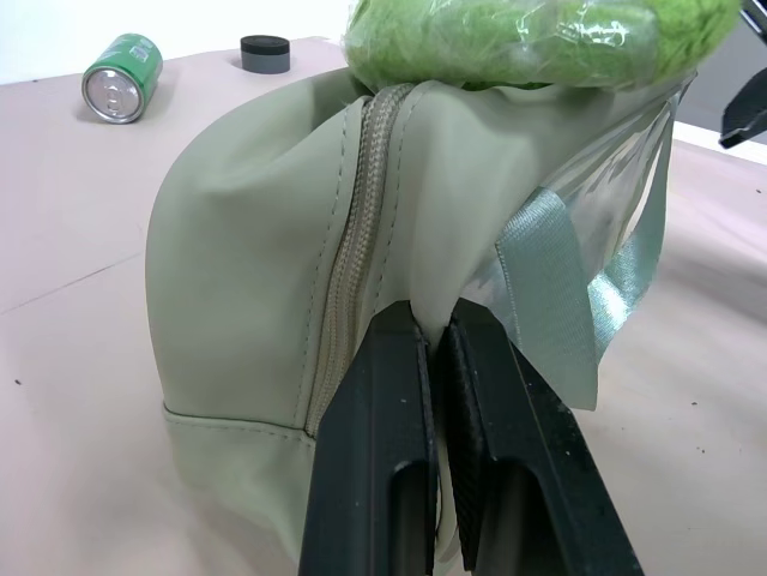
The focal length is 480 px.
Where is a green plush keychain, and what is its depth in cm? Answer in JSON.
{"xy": [475, 42], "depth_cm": 9.0}
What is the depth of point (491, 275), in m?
0.102
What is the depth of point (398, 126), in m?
0.092
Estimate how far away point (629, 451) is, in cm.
21.5
